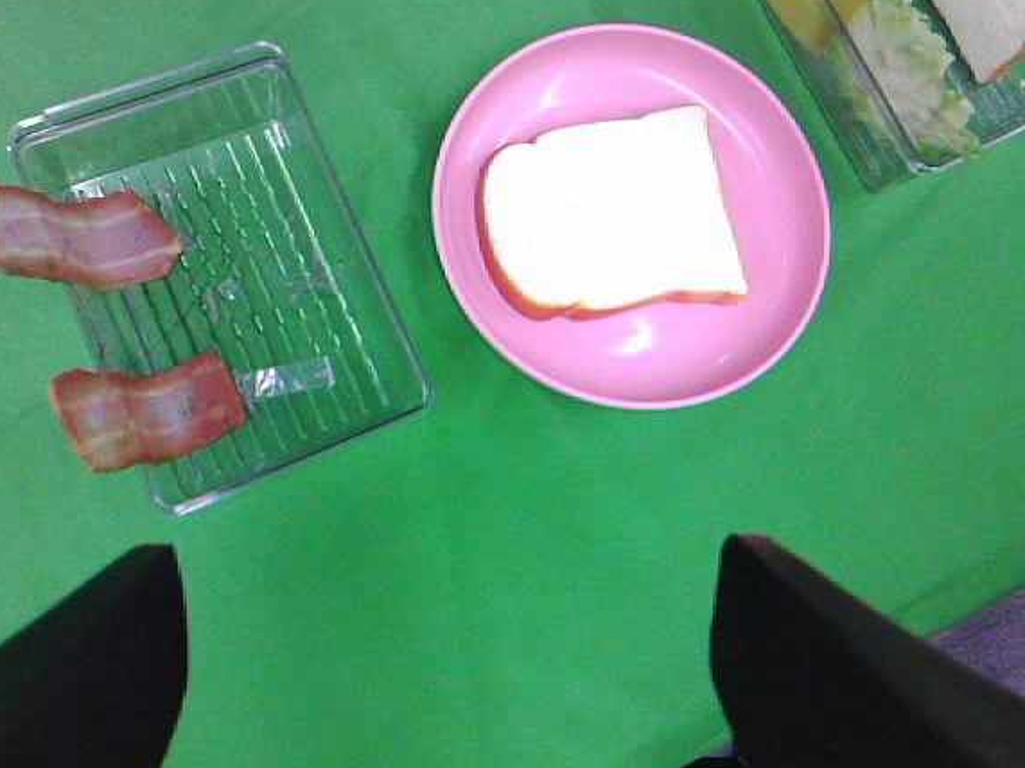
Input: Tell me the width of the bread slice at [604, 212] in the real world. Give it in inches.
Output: About 5 inches.
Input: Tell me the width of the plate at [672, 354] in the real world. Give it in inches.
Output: About 8 inches.
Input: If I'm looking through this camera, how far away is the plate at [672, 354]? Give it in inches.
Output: About 18 inches.
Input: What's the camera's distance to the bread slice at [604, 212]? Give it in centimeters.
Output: About 46 centimeters.
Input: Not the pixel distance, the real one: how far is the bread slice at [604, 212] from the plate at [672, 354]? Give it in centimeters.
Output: About 8 centimeters.
